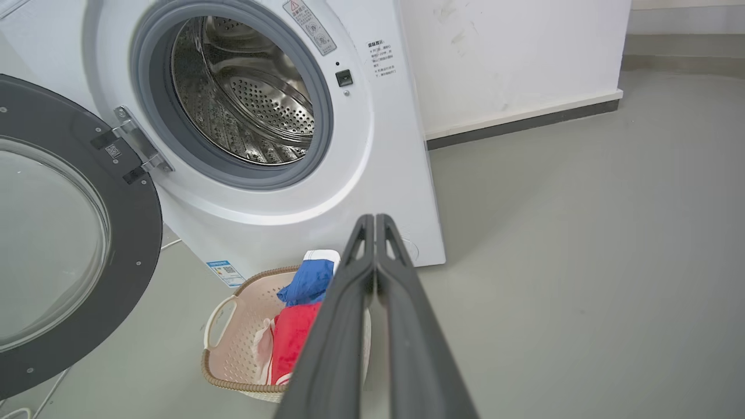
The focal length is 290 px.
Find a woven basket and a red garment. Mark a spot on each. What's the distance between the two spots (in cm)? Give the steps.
Woven basket: pixel (229, 362), depth ≈ 55.4 cm
Red garment: pixel (295, 319), depth ≈ 55.5 cm
Gap in the image plane ≈ 15.9 cm
Depth gap = 55.5 − 55.4 = 0.1 cm
Distance = √(gap in the image plane² + depth gap²) = √(15.9² + 0.1²) = 15.9 cm
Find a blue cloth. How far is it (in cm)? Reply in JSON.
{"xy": [304, 291], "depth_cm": 58.2}
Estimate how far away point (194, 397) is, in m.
0.624
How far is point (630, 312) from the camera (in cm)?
51.1
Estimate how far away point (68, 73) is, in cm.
45.2
